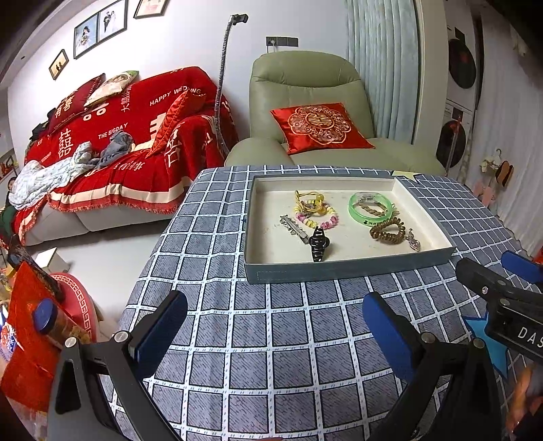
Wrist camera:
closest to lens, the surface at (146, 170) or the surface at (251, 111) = The surface at (146, 170)
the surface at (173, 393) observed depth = 133 mm
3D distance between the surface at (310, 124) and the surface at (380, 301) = 959 mm
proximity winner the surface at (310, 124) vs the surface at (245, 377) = The surface at (245, 377)
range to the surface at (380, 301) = 93 mm
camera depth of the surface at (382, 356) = 155 mm
